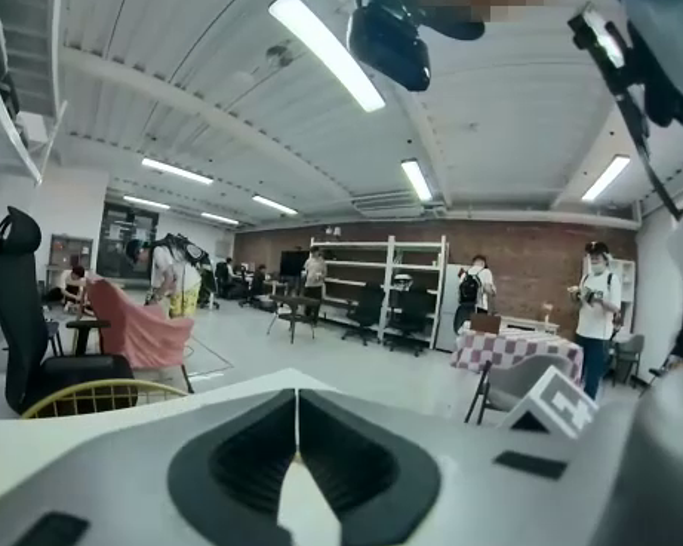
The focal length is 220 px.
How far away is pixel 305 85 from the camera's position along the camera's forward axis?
1.830 metres

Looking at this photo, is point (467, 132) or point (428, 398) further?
point (467, 132)

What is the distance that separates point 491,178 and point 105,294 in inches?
187.48

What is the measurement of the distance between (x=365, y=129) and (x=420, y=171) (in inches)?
33.71

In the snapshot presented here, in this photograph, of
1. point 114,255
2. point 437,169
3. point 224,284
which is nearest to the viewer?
point 437,169

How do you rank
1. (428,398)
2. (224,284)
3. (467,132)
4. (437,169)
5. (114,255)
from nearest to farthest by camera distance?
1. (428,398)
2. (467,132)
3. (437,169)
4. (114,255)
5. (224,284)

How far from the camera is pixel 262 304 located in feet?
17.778

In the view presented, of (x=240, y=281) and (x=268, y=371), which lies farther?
(x=240, y=281)

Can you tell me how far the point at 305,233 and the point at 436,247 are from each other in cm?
304.5

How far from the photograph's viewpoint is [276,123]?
2431mm

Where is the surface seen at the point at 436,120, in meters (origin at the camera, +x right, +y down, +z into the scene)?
(1.109, -1.682, 2.225)

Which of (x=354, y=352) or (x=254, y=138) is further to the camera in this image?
(x=354, y=352)

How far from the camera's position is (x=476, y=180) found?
343.0 cm

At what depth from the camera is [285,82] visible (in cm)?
177.2

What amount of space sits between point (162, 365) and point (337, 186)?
403.4cm

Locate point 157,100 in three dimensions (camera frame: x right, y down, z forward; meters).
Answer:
(-1.790, -1.844, 1.497)

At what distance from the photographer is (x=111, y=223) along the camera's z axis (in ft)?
10.828

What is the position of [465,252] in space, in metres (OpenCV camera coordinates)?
(2.446, -0.397, 4.250)

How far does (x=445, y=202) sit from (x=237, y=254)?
5017 mm

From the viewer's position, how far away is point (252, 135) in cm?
252.9

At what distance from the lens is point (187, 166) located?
3.316 m

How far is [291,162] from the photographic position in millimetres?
3210

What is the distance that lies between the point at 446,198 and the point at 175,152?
4708 mm
